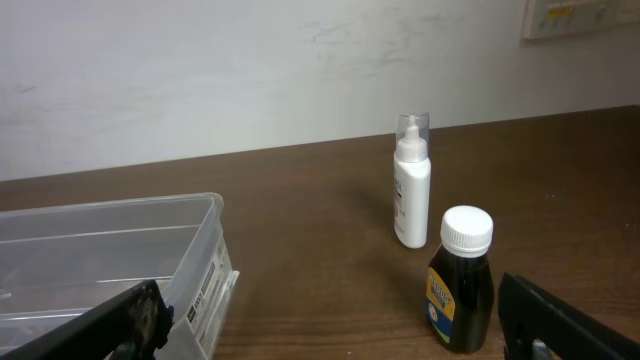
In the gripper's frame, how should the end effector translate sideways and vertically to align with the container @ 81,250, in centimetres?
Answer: left: 25.1 cm; down: 14.0 cm
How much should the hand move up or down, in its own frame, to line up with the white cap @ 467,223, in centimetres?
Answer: down: 3.9 cm
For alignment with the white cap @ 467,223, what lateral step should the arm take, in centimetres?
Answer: right: 9.4 cm
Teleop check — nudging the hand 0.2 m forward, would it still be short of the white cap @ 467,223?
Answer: no
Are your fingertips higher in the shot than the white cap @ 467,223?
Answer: no
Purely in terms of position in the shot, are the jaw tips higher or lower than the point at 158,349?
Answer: higher
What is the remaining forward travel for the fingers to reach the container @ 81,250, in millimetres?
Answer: 205 mm
